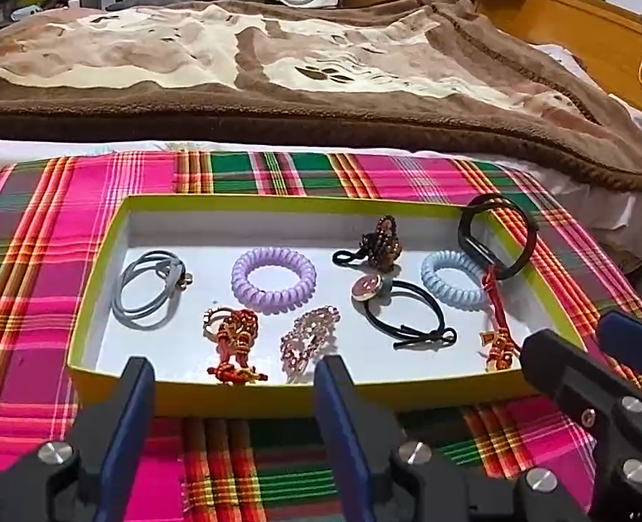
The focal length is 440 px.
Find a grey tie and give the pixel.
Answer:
[147, 290]

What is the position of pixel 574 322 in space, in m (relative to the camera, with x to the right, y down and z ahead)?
(0.194, 0.046, 0.294)

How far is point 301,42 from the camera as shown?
1151mm

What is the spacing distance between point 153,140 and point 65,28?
3.170 ft

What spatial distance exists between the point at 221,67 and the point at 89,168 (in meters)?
0.579

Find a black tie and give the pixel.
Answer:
(408, 313)

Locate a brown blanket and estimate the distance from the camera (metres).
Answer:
(239,76), 0.774 metres

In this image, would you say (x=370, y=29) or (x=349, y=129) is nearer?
(x=349, y=129)

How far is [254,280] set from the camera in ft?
0.899

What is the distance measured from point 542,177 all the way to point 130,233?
0.620 m

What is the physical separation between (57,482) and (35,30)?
1.321 meters

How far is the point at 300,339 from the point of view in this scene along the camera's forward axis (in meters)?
0.239

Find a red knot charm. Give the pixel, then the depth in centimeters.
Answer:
(235, 340), 22.7 centimeters

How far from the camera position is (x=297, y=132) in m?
0.541

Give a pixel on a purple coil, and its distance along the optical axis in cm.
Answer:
(273,268), 28.6 cm

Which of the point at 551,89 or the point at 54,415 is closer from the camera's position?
the point at 54,415

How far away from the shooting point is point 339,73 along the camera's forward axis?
0.947m

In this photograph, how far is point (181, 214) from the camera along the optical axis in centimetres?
28.8

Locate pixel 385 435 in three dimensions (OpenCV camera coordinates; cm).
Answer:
(1.5, 3.7, 8.9)

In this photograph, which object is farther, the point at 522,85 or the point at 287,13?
the point at 287,13

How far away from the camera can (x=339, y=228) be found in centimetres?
31.6

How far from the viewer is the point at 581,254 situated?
36.8 centimetres

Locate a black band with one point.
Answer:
(496,236)
